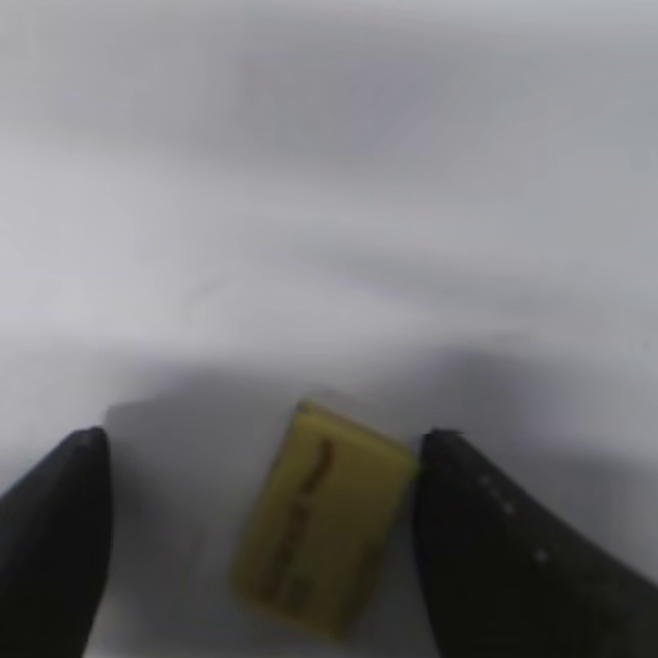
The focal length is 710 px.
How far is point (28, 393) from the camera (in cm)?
12.5
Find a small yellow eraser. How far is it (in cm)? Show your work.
Pixel: (326, 537)
Edge pixels: (284, 619), (364, 427)
Size in the image = √((364 − 284)² + (619 − 427)²) = 208 px
True size ≈ 3.3 cm
Depth = focal length × true size ÷ size in the image = 710 × 3.3 ÷ 208 = 11.3 cm
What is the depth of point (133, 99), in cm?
12.3
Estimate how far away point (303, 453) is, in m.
0.115
